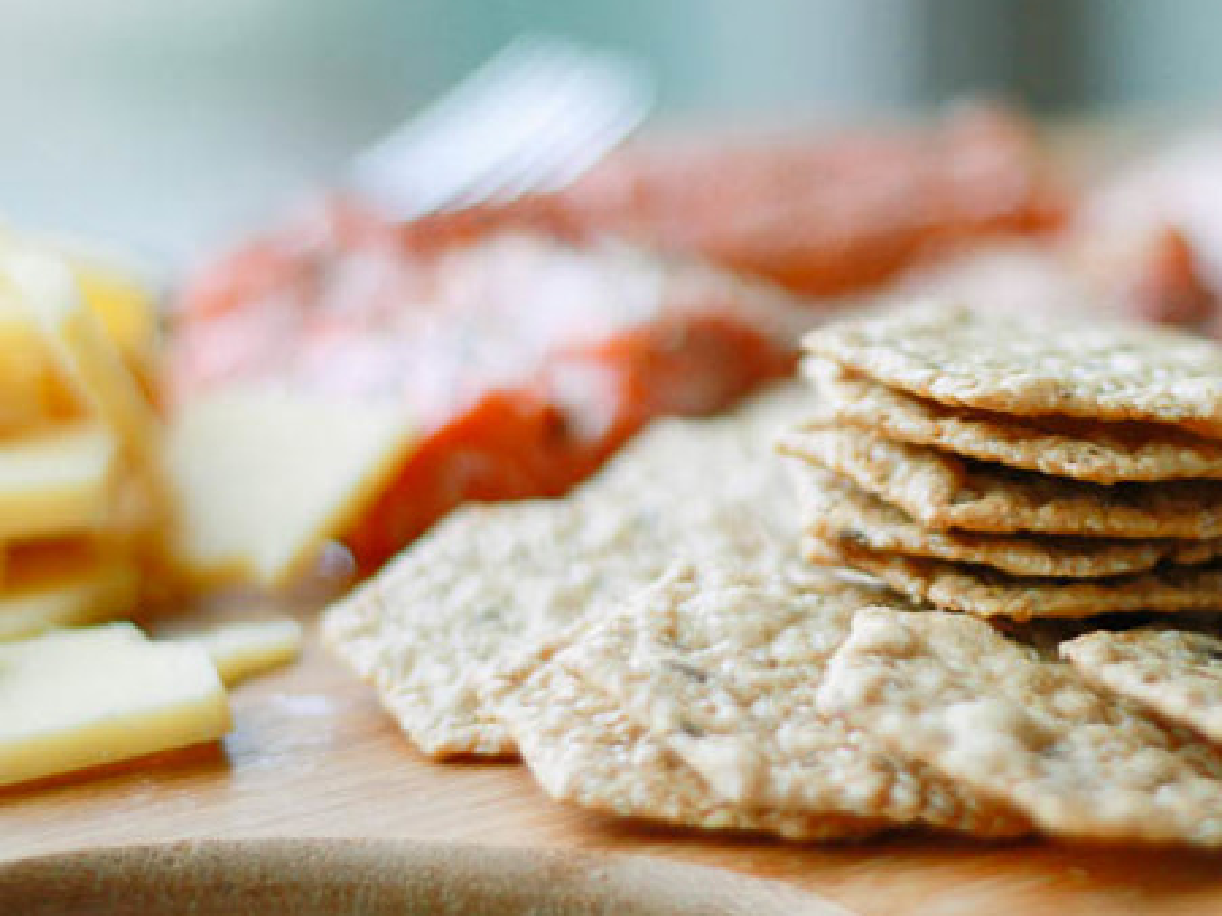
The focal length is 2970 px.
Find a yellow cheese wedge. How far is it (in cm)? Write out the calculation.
Location: (275, 478)
Edge pixels: (174, 524), (407, 418)
Size in pixels = sqrt((407 - 174)**2 + (524 - 418)**2) = 256 px
True size ~ 2.7 cm
Depth = focal length * true size / size in pixels = 2970 * 2.7 / 256 = 31.3 cm
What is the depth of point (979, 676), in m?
0.26
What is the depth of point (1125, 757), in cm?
25.1
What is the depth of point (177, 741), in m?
0.27
